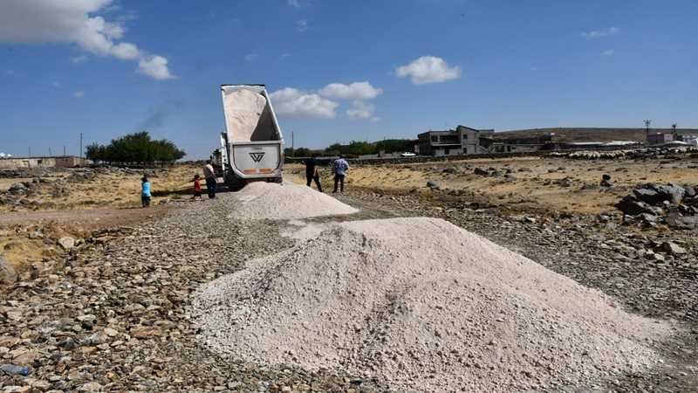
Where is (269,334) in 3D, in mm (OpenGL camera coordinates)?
(-740, -1282, -4648)

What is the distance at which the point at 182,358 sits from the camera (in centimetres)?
441

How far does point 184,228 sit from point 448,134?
2763 inches

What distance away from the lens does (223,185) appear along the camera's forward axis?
75.9ft

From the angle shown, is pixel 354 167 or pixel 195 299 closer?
pixel 195 299

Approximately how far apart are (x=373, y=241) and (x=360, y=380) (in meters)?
1.93

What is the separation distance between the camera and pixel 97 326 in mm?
5121

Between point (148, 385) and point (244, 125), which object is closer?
point (148, 385)

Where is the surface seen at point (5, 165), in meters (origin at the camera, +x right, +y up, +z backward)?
(-39.75, 3.59, -58.06)

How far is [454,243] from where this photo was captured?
5.81m

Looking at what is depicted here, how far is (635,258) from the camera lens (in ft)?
25.4

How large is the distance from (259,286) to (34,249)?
6269mm

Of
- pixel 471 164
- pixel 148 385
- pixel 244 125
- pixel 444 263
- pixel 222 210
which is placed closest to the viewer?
pixel 148 385

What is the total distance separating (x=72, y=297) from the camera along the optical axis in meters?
6.06

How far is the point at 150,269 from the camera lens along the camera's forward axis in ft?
23.9

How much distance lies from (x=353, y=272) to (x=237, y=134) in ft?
52.4

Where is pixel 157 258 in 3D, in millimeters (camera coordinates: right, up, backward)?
(-3082, -990, -8070)

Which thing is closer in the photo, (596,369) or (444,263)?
(596,369)

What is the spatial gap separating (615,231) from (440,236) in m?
5.77

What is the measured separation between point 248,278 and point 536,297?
3322 millimetres

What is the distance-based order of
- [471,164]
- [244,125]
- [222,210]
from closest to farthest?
1. [222,210]
2. [244,125]
3. [471,164]

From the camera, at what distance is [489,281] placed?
499cm

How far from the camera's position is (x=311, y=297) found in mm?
5035
